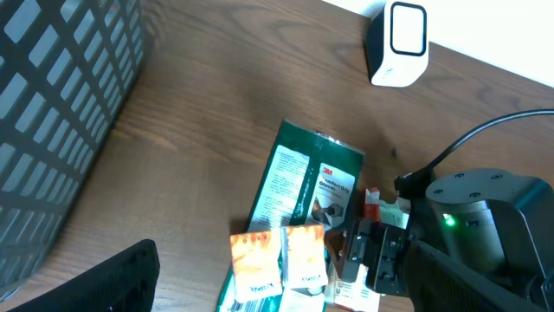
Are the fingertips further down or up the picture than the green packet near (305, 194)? down
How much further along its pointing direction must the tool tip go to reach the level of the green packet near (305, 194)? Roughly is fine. 27cm
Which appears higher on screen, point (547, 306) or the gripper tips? the gripper tips
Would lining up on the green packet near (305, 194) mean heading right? yep
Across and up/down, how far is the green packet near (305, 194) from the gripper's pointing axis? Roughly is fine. 4cm to the right, 15cm down
